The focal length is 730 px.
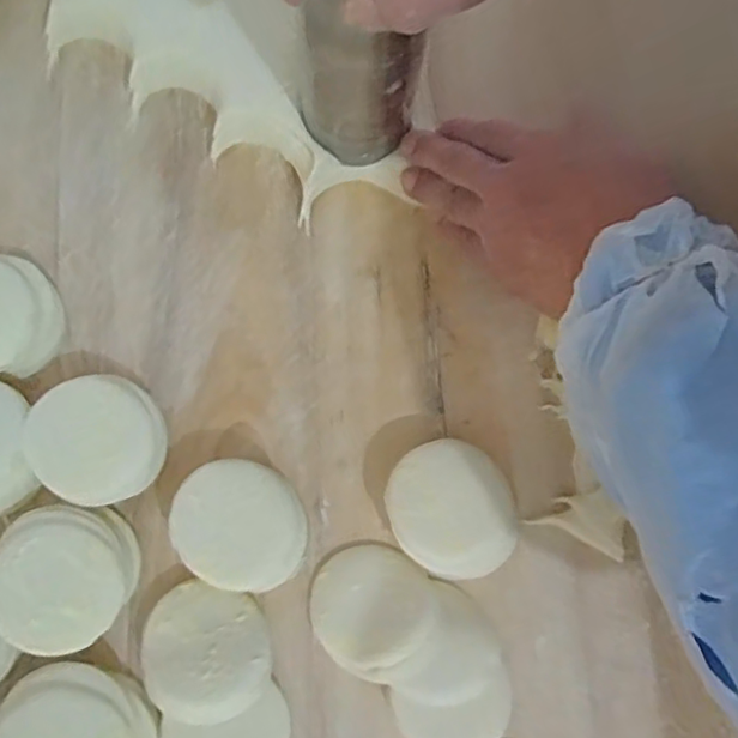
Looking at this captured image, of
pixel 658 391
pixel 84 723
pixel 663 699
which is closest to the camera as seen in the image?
pixel 658 391

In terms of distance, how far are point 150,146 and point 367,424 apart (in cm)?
20.8

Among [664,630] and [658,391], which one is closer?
[658,391]

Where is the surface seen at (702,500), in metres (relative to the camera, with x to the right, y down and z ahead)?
(0.102, 0.040, 0.228)

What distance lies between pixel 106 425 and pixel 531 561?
0.23 metres

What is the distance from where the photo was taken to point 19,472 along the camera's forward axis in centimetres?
34.3

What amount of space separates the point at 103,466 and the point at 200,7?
0.27 m

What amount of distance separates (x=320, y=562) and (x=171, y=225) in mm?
206

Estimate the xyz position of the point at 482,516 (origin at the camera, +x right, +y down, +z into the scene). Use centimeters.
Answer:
(5.5, 7.3, 35.8)

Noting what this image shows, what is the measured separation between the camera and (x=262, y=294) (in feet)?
1.33

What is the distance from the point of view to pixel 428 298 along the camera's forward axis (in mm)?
416

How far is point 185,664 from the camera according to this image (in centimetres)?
32.7

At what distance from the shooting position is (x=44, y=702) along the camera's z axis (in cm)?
30.9

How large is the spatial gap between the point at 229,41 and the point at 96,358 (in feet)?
0.63

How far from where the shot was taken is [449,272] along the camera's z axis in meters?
0.42

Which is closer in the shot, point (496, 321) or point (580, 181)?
point (580, 181)

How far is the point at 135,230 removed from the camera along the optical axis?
0.41 meters

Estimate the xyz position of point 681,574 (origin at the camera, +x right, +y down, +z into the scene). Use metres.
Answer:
(0.100, 0.066, 0.239)

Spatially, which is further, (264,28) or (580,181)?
(264,28)

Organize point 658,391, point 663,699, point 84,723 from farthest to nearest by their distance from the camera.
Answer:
point 663,699
point 84,723
point 658,391

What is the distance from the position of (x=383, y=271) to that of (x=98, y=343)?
0.16 m

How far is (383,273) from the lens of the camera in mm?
417

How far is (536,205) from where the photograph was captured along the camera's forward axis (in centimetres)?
32.9
